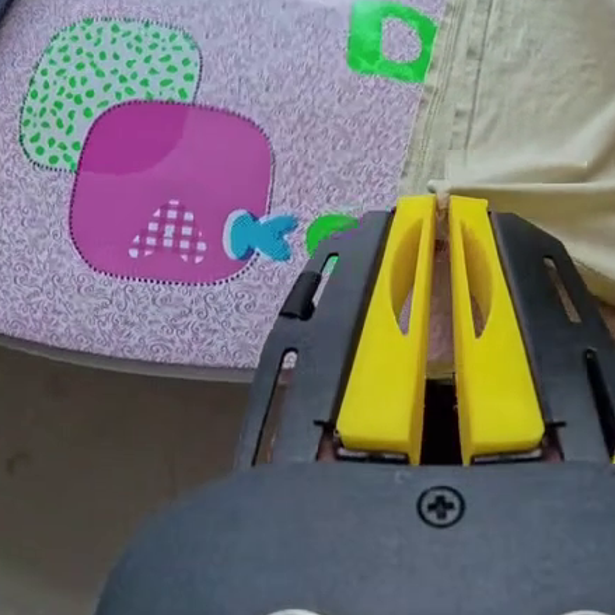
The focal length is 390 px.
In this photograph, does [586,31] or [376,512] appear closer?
[376,512]

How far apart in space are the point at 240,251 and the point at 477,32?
28.7 centimetres

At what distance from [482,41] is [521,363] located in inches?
13.64

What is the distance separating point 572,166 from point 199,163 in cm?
30.9

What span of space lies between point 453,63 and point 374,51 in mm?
74

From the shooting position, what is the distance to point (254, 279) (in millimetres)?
271

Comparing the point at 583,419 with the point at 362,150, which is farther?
the point at 362,150

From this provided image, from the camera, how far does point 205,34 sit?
0.858 ft

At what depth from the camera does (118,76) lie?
25.9 cm

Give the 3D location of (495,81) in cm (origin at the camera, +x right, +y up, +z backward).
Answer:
(15.8, 20.0, -28.0)

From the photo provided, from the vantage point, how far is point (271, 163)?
269 millimetres

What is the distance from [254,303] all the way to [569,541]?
242mm

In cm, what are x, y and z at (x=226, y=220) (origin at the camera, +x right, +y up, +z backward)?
(-5.7, 5.6, -26.9)

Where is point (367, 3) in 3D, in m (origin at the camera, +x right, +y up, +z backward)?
(0.032, 0.253, -0.266)

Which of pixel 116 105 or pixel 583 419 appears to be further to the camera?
pixel 116 105

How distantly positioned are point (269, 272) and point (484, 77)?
0.816ft

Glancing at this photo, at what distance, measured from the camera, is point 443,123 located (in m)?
0.279

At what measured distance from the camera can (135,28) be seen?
0.258 meters

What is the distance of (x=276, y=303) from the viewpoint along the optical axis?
0.892 feet

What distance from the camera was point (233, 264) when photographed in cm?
27.0

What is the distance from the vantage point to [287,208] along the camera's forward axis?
27.1 cm
